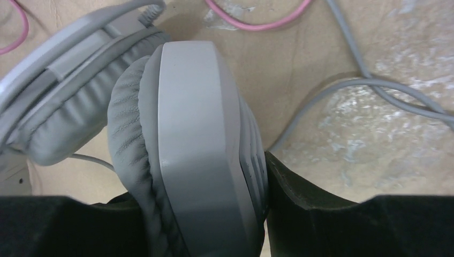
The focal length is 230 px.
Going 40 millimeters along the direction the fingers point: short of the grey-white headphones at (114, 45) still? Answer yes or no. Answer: No
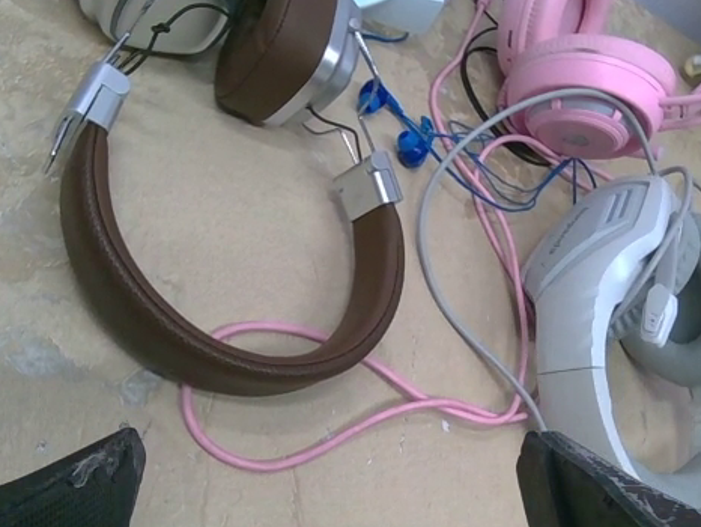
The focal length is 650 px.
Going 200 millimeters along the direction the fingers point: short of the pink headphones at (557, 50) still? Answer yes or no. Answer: Yes
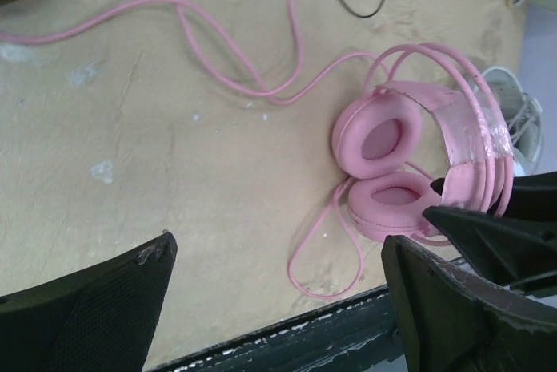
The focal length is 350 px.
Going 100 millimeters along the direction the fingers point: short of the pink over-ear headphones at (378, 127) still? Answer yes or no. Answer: Yes
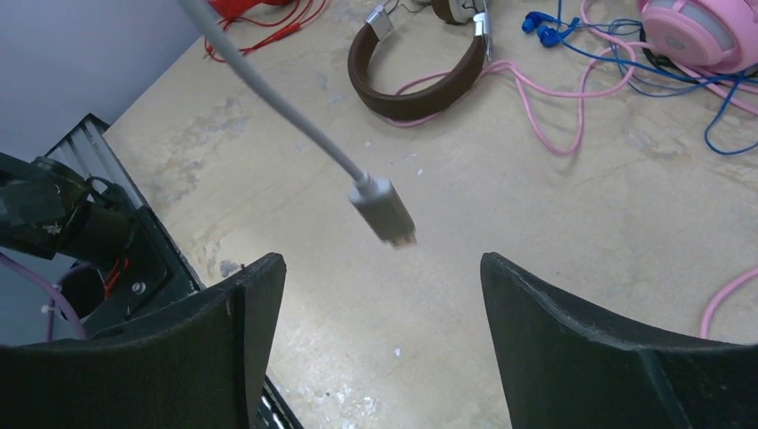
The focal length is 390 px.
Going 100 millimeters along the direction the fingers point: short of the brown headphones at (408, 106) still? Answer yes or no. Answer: Yes
